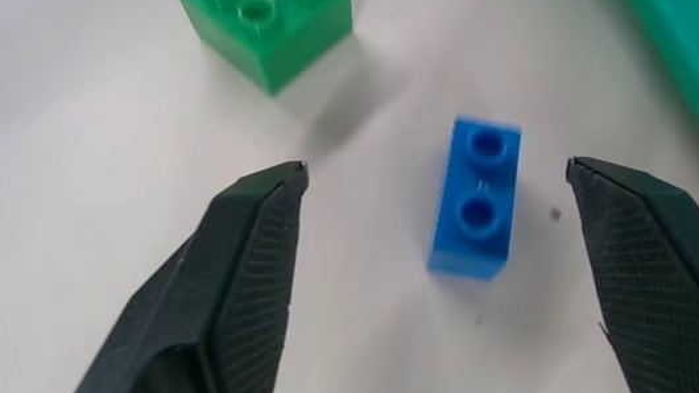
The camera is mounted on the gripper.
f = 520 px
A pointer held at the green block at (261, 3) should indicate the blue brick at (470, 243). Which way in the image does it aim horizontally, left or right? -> right
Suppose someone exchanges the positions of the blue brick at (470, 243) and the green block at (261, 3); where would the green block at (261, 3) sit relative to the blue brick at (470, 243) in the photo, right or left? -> right
